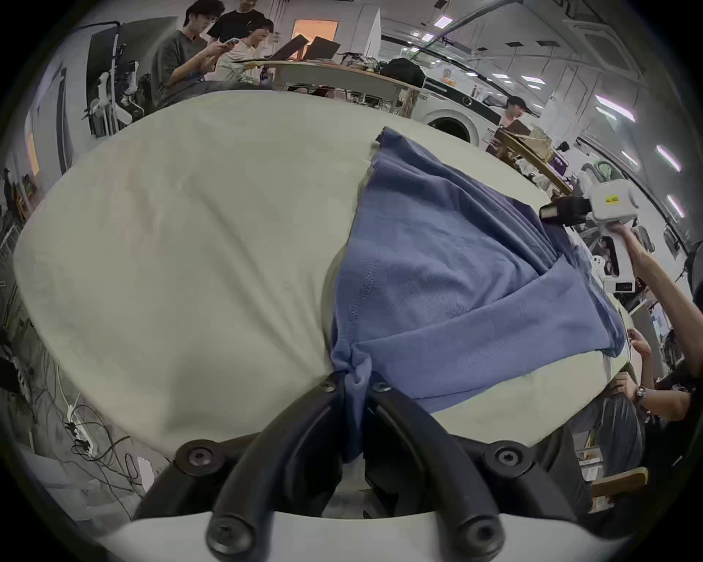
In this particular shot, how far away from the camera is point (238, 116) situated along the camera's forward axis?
37.5 cm

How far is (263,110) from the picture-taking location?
0.356 meters
